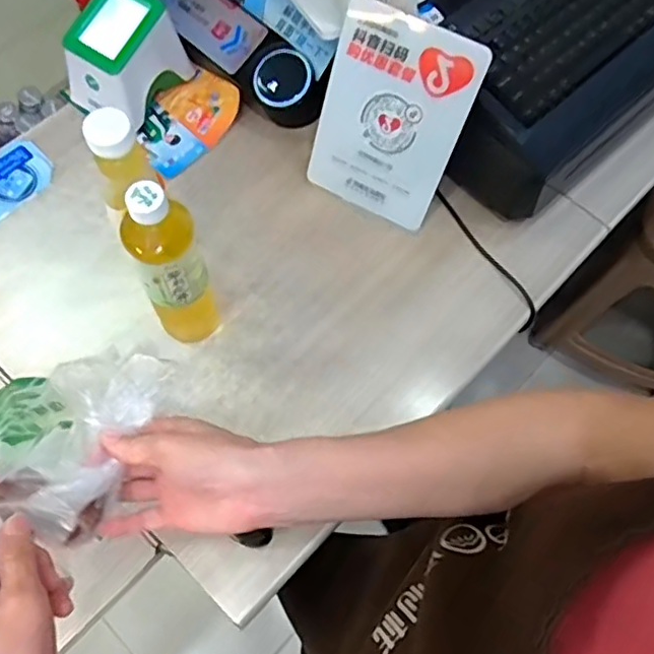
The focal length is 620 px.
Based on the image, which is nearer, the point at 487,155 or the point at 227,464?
the point at 227,464

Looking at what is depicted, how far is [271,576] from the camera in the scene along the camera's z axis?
559mm

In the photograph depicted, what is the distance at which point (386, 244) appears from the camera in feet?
2.42

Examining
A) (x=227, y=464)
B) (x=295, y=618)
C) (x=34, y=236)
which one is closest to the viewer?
(x=227, y=464)

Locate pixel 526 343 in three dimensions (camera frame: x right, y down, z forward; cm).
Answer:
(50.6, 4.4, 158.5)

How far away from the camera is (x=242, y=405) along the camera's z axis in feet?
2.06

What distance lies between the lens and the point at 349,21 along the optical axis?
62.5 cm

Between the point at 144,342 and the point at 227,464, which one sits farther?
the point at 144,342

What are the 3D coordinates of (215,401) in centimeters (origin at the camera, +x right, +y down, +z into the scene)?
(-11.5, 7.7, 63.3)

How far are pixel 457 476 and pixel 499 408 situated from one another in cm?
5.4

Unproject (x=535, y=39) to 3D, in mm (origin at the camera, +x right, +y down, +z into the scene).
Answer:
(213, -293, 650)

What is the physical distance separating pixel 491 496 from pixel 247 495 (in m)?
0.16

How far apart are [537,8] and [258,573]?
63.1cm

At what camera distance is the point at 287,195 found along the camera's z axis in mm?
770

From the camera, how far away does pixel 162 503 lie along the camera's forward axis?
43.1 cm

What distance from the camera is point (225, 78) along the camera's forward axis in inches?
30.02

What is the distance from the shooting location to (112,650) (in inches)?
48.99

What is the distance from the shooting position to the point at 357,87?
65.2cm

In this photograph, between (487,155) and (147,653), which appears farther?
(147,653)

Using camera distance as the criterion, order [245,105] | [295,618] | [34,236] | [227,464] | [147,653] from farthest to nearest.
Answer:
[147,653] → [245,105] → [34,236] → [295,618] → [227,464]

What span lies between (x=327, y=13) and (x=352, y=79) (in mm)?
69

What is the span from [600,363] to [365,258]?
100.4 cm

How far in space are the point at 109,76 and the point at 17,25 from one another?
6.177 ft
